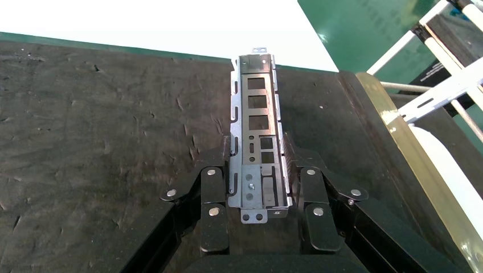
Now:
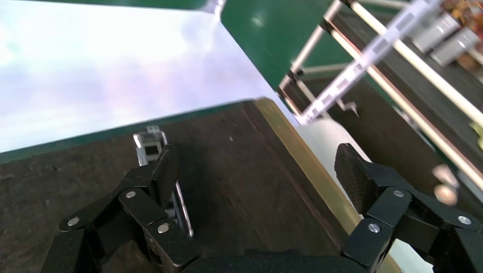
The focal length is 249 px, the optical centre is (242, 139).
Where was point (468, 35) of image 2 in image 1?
out of view
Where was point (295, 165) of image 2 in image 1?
[404, 168]
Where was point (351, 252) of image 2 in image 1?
on the gripper
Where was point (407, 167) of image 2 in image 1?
out of view
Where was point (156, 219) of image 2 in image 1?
on the gripper
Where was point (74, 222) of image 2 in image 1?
on the gripper
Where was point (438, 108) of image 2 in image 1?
out of view
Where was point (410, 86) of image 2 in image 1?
out of view
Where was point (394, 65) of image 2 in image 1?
out of view
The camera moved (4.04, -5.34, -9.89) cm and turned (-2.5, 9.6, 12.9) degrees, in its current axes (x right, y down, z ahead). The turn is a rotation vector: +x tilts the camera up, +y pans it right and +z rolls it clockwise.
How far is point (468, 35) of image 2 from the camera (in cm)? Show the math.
Match in image 1: out of view, so can't triangulate
Estimated depth ≈ 101.8 cm
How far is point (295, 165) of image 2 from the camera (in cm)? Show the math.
Match in image 1: (404, 168)
Lens distortion: small
Corrected for the turn = (404, 168) rotated by (2.5, -9.6, -12.9) degrees = (351, 126)
Disparity in x = 351 − 295 = 56 px
Pixels from centre = 351 − 242 = 109 px
Depth = (focal length × move right − pixels from centre × move ahead) ÷ disparity = (249 × 4.04 − 109 × (-9.89)) ÷ 56 = (1005.96 − (-1078.01)) ÷ 56 = 2083.97 ÷ 56 = 37.2 cm
